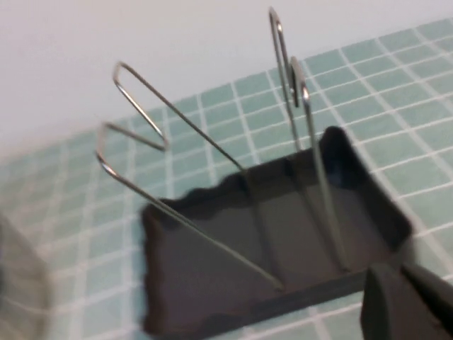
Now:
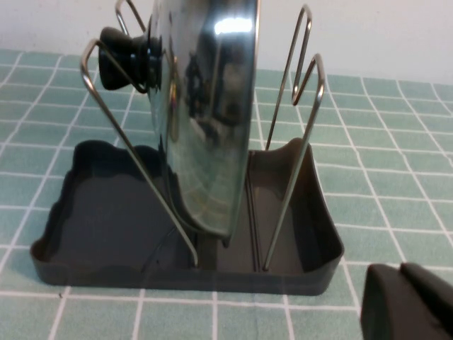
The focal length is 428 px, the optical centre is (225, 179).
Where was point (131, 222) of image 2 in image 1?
[211, 265]
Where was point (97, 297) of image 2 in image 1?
out of view
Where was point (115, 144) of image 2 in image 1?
[171, 195]
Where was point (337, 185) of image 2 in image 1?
[389, 156]
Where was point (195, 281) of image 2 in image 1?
[287, 302]
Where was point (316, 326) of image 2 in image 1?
hidden
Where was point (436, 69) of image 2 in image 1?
out of view
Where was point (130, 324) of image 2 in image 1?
out of view
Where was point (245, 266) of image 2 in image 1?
[329, 270]
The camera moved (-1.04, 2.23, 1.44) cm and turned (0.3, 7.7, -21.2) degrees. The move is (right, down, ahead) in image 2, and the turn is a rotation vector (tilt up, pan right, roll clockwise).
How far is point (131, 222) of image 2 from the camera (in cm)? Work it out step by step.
Same point in image 1: (211, 265)
Lens distortion: small
Without the rotation = (211, 265) rotated by (-0.3, -7.7, 21.2) degrees = (123, 247)
Parallax in y = 247 − 222 = 25 px
Pixels from centre = 247 − 179 = 68 px
Depth = (focal length × move down − pixels from centre × move ahead) ÷ parallax = (428 × 2.23 − 68 × 1.44) ÷ 25 = (954.44 − 97.92) ÷ 25 = 856.52 ÷ 25 = 34.3 cm
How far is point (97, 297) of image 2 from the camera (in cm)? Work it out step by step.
Same point in image 1: out of view, so can't triangulate
Depth by eye ≈ 28.4 cm
